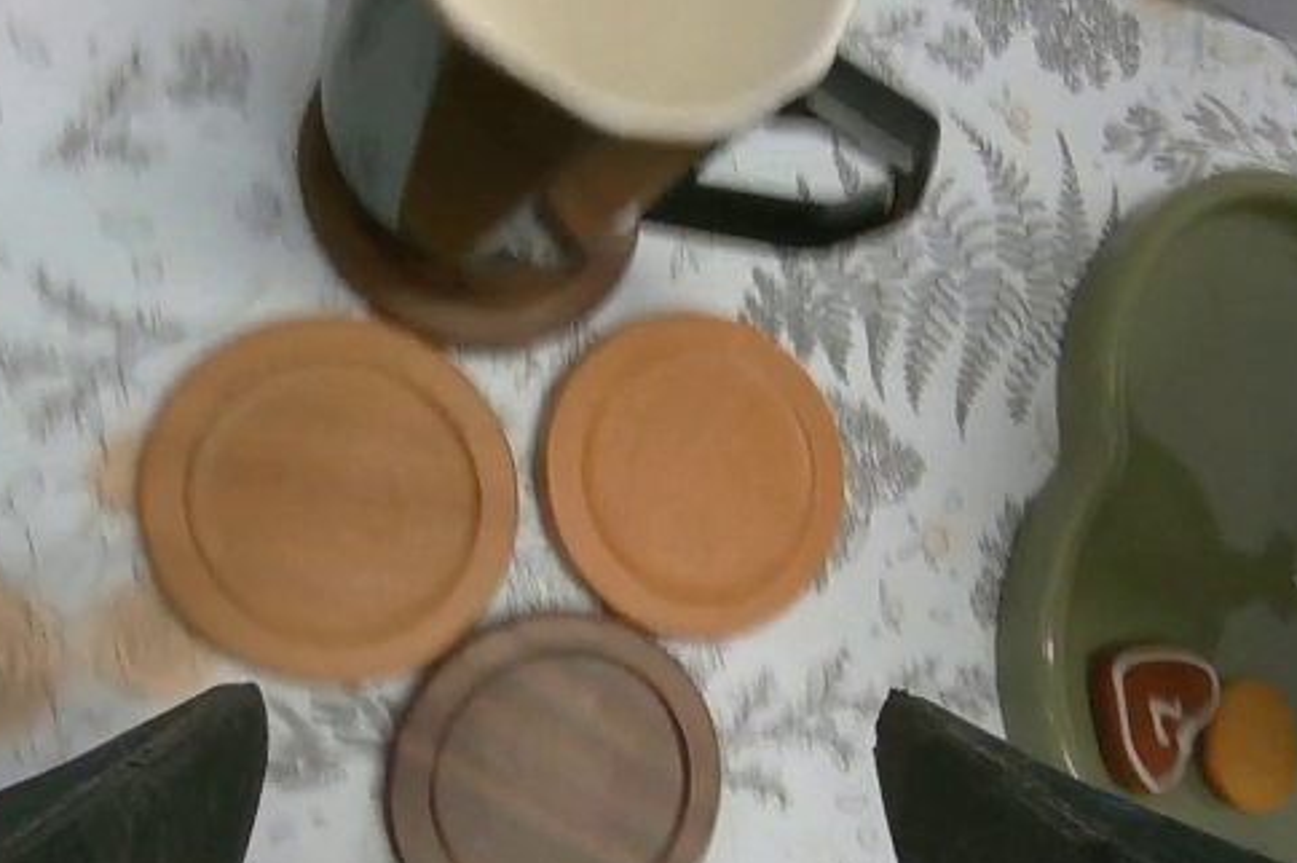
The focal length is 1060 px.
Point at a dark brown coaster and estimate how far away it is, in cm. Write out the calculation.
Position in the image: (553, 759)
Opposite edges: (389, 785), (719, 785)
Size in pixels = 719 - 389 = 330 px
Physical size: about 8.8 cm
Distance from the camera = focal length * physical size / size in pixels = 1060 * 8.8 / 330 = 28.3 cm
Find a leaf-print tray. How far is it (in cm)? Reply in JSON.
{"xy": [1260, 371], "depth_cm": 36.0}
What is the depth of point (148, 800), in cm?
11.0
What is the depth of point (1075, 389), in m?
0.331
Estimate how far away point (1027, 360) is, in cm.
33.4
